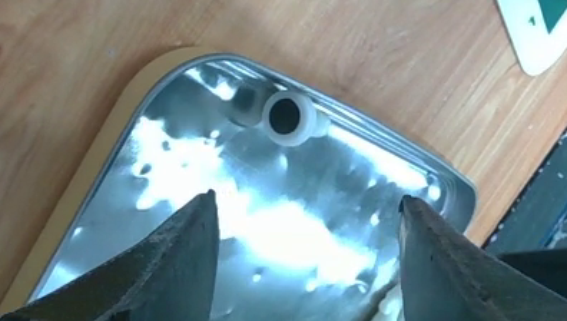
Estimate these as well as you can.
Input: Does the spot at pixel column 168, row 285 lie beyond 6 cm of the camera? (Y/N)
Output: Y.
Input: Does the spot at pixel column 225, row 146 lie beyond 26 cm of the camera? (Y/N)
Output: N.
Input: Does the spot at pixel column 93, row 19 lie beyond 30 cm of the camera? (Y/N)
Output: N.
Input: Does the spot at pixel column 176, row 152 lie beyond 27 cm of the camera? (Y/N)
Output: N.
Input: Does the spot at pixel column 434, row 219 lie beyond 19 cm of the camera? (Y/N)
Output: N.
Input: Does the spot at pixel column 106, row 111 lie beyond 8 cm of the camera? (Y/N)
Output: Y.
